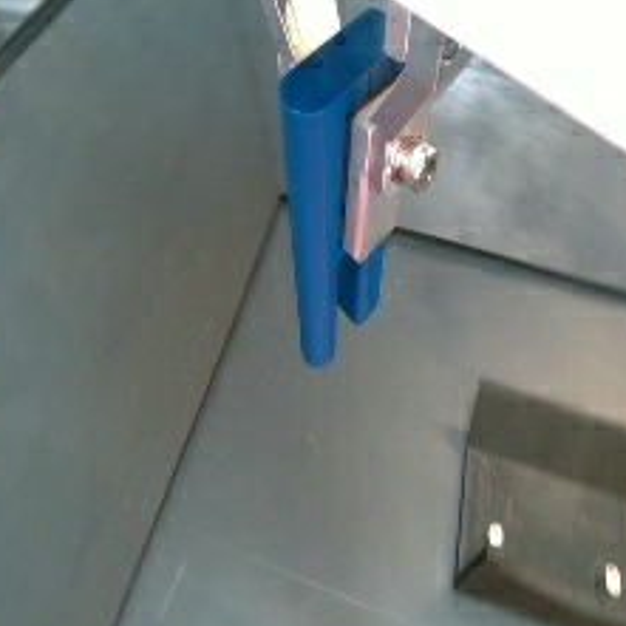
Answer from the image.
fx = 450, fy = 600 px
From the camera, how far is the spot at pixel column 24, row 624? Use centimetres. 25.5
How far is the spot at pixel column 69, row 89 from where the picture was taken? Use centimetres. 30.8
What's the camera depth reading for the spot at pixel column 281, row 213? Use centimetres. 45.1
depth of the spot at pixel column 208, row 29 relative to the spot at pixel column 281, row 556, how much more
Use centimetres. 9.3
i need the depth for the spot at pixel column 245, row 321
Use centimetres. 39.6
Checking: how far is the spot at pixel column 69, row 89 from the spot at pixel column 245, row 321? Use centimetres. 18.9
